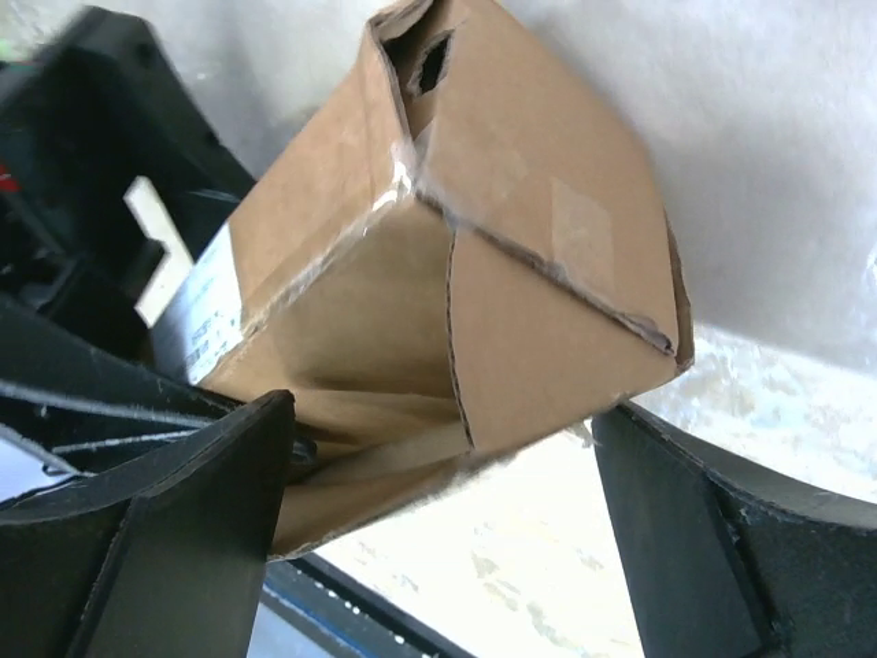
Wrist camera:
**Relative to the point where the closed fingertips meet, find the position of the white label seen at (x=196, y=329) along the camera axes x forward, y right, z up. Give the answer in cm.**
(0.4, -7.1, 2.0)

